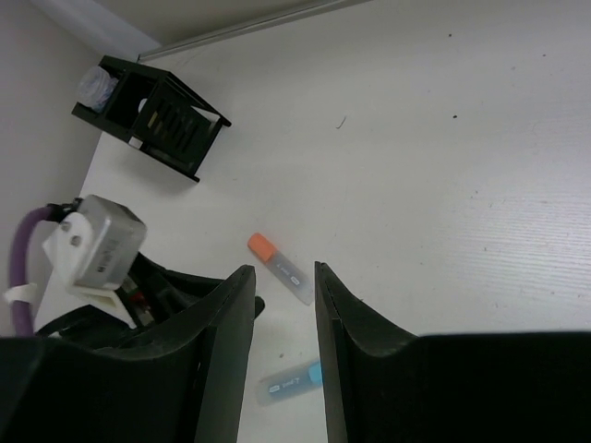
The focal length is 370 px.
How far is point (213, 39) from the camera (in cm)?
67.0
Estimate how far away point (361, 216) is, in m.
0.413
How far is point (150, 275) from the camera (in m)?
0.260
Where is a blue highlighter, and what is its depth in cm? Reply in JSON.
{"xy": [293, 380], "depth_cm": 38.5}
